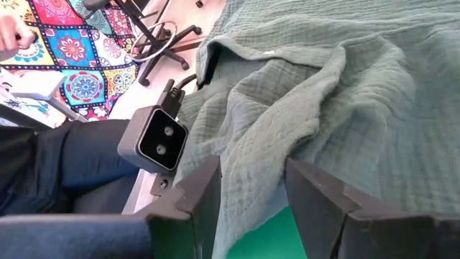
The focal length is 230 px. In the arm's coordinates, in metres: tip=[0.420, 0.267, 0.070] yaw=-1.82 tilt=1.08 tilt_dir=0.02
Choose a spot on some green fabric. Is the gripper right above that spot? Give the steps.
Green fabric: at (272, 242)
Where the gripper would land: (259, 179)
Offset right in the image ~ -0.013 m (measured parallel to the ground, though from here the point appears right of the landing spot)
Offset up in the image ~ -0.018 m
Image right, in the arm's axes = (cos(yaw), sin(yaw)) = (cos(-1.82), sin(-1.82)) = (-0.247, -0.969)
Image up, in the arm's axes = (-sin(yaw), cos(yaw)) = (0.969, -0.247)
Move = offset right * image right + offset up * image up = -0.013 * (-0.247, -0.969) + (-0.018) * (0.969, -0.247) = (-0.014, 0.017) m
New position = tip + move = (0.420, 0.267) + (-0.014, 0.017) = (0.406, 0.284) m
Distance to move = sqrt((-0.014)**2 + 0.017**2) = 0.022 m
Lined up (within 0.02 m)? 0.022 >= 0.02, so no
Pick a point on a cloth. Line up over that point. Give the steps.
Cloth: at (376, 50)
Where the gripper would land: (259, 179)
Offset right in the image ~ 0.087 m
Offset up in the image ~ 0.096 m
Image right, in the arm's axes = (cos(yaw), sin(yaw)) = (cos(-1.82), sin(-1.82)) = (-0.247, -0.969)
Image up, in the arm's axes = (-sin(yaw), cos(yaw)) = (0.969, -0.247)
Move = offset right * image right + offset up * image up = 0.087 * (-0.247, -0.969) + 0.096 * (0.969, -0.247) = (0.072, -0.108) m
New position = tip + move = (0.420, 0.267) + (0.072, -0.108) = (0.492, 0.159) m
Distance to move = sqrt(0.072**2 + (-0.108)**2) = 0.130 m
Lined up already (within 0.02 m)? 0.130 >= 0.02, so no
